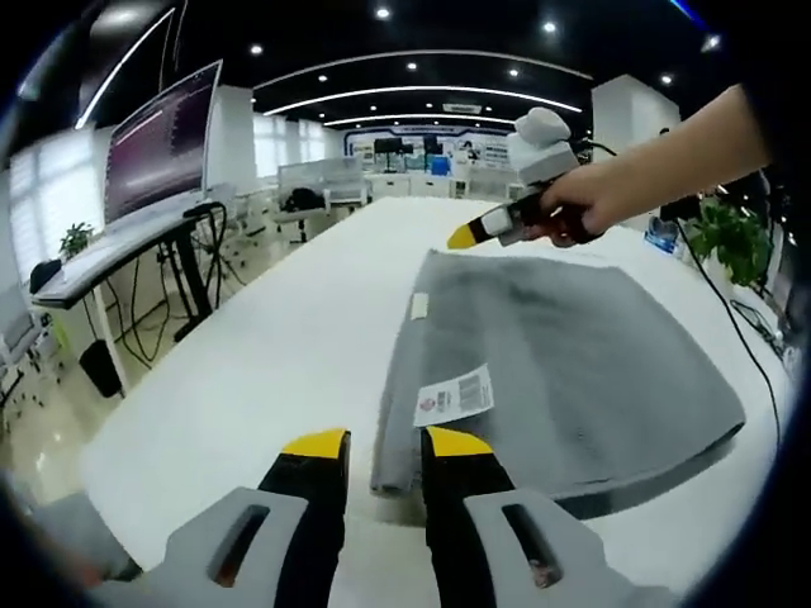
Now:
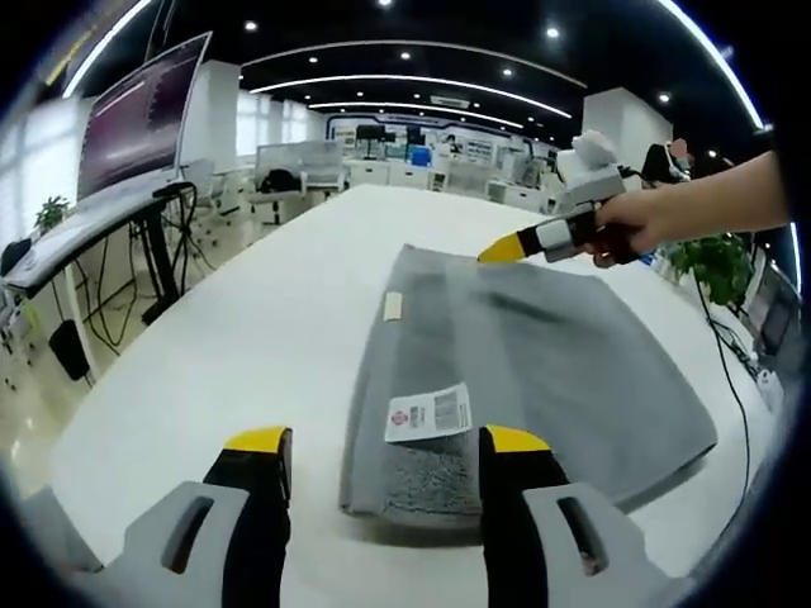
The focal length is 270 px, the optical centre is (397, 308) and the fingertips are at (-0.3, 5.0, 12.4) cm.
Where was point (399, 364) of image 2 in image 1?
[427, 357]
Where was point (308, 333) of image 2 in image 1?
[340, 335]
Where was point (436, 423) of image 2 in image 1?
[461, 405]
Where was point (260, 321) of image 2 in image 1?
[292, 327]
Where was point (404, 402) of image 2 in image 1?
[432, 389]
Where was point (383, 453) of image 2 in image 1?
[412, 436]
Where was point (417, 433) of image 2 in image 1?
[444, 416]
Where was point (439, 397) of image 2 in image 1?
[463, 381]
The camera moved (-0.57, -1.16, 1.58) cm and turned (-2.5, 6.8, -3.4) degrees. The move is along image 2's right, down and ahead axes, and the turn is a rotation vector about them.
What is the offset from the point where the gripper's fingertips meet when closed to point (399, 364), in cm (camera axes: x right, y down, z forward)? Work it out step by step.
In image 1: (427, 357)
Lens distortion: small
Without the rotation = (427, 357) rotated by (2.5, -6.8, 3.4) degrees = (392, 345)
Shift in y = 345 - 364 = -19 px
Pixels from centre = 345 - 308 = 37 px
Depth = (focal length * move down - pixels from centre * move ahead) / shift = (270 * (-1.16) - 37 * 1.58) / (-19) = (-313.2 - 58.46) / (-19) = -371.66 / (-19) = 19.6 cm
Right of the camera = (x - centre x) * depth / focal length = (399 - 397) * 19.6 / 270 = 0.1 cm
Down from the camera = (y - centre y) * depth / focal length = (364 - 308) * 19.6 / 270 = 4.1 cm
Offset = (right, down, depth) - fingertips = (0.1, 4.1, 19.6) - (-0.3, 5.0, 12.4) = (0.4, -0.9, 7.2) cm
Between the fingers? no
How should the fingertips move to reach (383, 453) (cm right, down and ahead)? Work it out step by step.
In image 1: (412, 436)
Lens distortion: too large to triangulate
Estimated depth: about 13.2 cm
Right of the camera: about -0.8 cm
Down from the camera: about 7.9 cm
Offset = (right, down, depth) - fingertips = (-0.8, 7.9, 13.2) - (-0.3, 5.0, 12.4) = (-0.5, 2.9, 0.8) cm
Between the fingers? no
